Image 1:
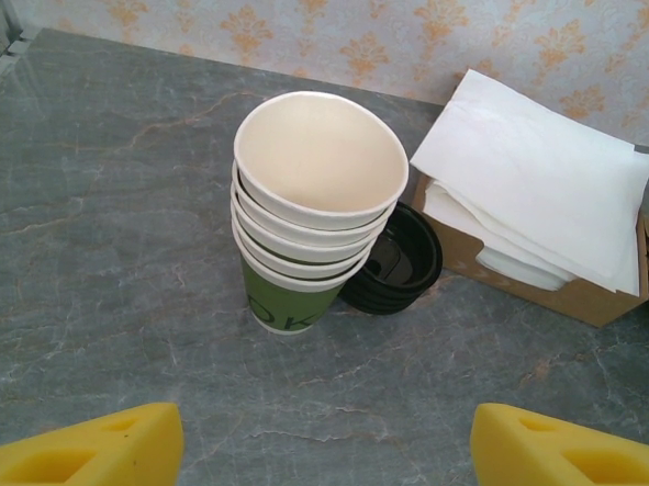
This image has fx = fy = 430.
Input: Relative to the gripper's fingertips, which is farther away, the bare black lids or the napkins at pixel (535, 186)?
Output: The napkins
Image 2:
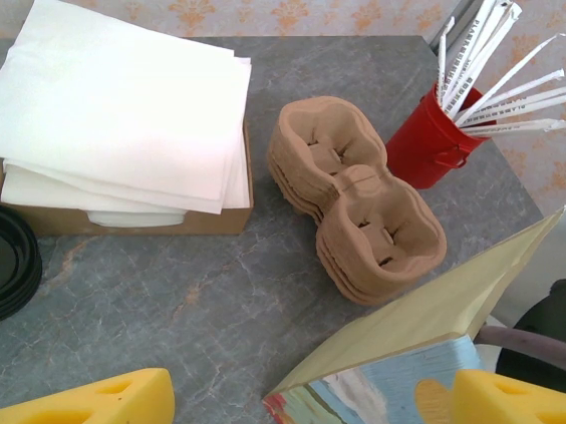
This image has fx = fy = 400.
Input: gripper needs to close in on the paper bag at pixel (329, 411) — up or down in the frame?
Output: Down
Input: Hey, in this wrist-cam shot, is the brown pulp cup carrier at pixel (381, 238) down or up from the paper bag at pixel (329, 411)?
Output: Up
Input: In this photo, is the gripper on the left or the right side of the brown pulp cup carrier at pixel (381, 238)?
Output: Left
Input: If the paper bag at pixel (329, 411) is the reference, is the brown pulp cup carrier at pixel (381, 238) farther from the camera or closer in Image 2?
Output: Farther
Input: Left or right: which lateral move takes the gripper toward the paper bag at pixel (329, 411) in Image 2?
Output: Right
